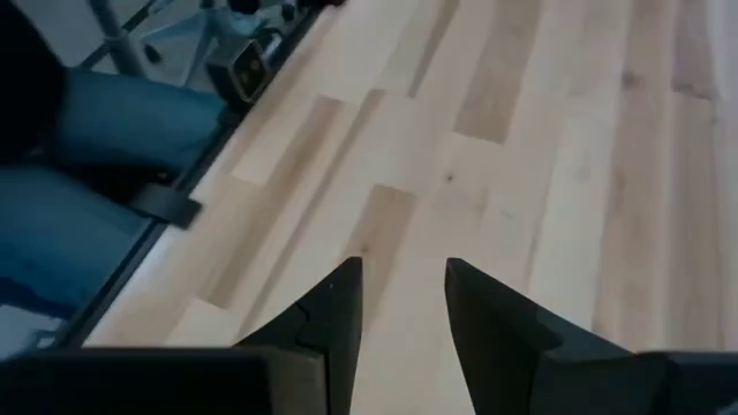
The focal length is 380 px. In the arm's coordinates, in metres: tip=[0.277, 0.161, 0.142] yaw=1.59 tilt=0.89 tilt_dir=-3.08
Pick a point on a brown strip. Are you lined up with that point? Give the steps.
Brown strip: pixel (488, 108)
Going straight down, the gripper lands at: (395, 360)
Gap right in the picture ≈ 0.091 m
Gap up in the picture ≈ 0.217 m
Picture right, in the arm's axes = (cos(yaw), sin(yaw)) = (cos(1.59), sin(1.59)) = (-0.019, 1.000)
Picture up, in the arm's axes = (-sin(yaw), cos(yaw)) = (-1.000, -0.019)
Move = gap right × picture right + gap up × picture up = 0.091 × (-0.019, 1.000) + 0.217 × (-1.000, -0.019) = (-0.219, 0.087) m
Target = tip + move = (0.277, 0.161) + (-0.219, 0.087) = (0.058, 0.248) m
Length of the move = √((-0.219)² + 0.087²) = 0.236 m
Lined up (within 0.02 m)? 0.236 ≥ 0.02, so no
